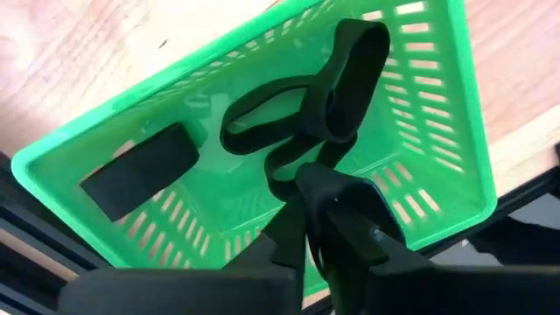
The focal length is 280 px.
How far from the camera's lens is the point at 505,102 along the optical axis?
165mm

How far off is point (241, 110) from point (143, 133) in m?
0.052

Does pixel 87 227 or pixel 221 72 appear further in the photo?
pixel 221 72

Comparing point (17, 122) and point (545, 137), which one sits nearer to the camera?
point (17, 122)

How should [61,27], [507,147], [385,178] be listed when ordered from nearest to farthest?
[61,27] → [385,178] → [507,147]

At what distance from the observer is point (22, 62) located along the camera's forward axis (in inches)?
5.11

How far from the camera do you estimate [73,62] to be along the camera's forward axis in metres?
0.132

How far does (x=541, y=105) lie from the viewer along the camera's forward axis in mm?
169

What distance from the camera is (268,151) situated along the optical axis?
0.161 metres

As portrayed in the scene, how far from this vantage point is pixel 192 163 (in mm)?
141

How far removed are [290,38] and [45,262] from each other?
0.207m

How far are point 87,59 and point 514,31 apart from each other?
0.704ft

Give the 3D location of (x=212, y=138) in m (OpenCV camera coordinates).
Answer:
(-0.038, -0.012, 0.153)

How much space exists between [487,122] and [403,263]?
15.7cm

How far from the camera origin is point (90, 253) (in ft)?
0.558

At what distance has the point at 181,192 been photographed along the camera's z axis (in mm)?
163

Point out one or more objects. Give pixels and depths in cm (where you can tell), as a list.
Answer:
- green basket (437, 105): 11.4 cm
- black band (337, 83)

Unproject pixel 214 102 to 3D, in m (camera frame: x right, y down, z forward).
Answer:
(-0.035, -0.030, 0.145)
